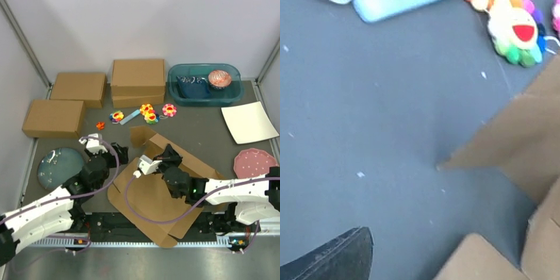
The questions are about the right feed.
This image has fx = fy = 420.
[INFO] camera range to the surface at (530, 230): 321 mm.
[INFO] the surface at (540, 110) depth estimate: 255 mm.
[INFO] the surface at (520, 27)/the surface at (289, 141) farther from lens: The surface at (520, 27).
[INFO] camera depth of the surface at (431, 105): 349 mm.
[INFO] camera depth of the surface at (512, 154): 324 mm.
